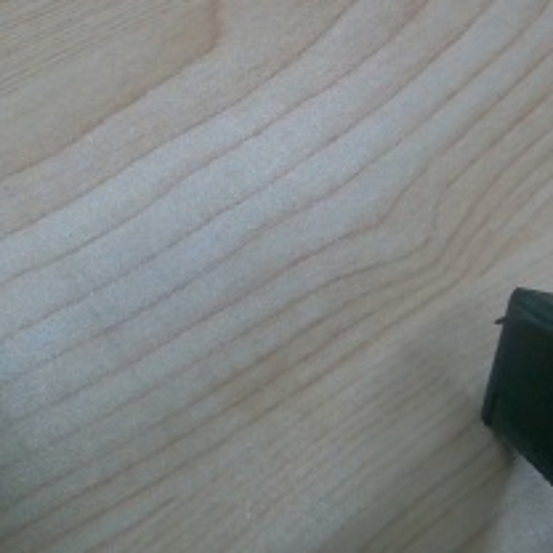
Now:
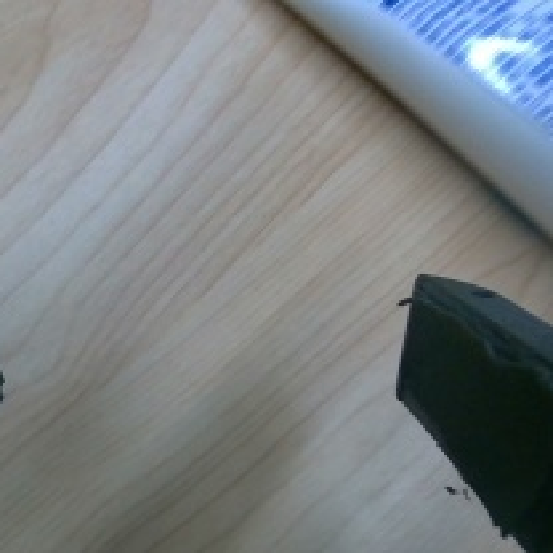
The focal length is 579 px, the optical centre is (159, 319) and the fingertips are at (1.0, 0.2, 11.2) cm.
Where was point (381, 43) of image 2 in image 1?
out of view
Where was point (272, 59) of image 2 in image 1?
out of view
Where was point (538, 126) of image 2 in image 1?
out of view
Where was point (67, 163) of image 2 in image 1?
[420, 49]
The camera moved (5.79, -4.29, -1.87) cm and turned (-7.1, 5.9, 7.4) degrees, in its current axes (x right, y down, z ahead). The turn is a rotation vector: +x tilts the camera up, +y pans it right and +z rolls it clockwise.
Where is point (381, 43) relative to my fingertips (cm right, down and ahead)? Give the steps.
Match in image 1: out of view, so can't triangulate
Depth ≈ 13.9 cm
Right of the camera = (x − centre x) × depth / focal length = (381 − 159) × 13.9 / 579 = 5.3 cm
Down from the camera = (y − centre y) × depth / focal length = (43 − 319) × 13.9 / 579 = -6.6 cm
Offset = (right, down, depth) − fingertips = (5.3, -6.6, 13.9) − (1.0, 0.2, 11.2) = (4.3, -6.8, 2.7) cm
Between the fingers? no
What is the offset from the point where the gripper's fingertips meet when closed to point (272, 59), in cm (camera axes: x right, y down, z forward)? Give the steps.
Match in image 1: out of view, so can't triangulate
Depth ≈ 15.3 cm
Right of the camera = (x − centre x) × depth / focal length = (272 − 159) × 15.3 / 579 = 3.0 cm
Down from the camera = (y − centre y) × depth / focal length = (59 − 319) × 15.3 / 579 = -6.9 cm
Offset = (right, down, depth) − fingertips = (3.0, -6.9, 15.3) − (1.0, 0.2, 11.2) = (2.0, -7.1, 4.1) cm
Between the fingers? no
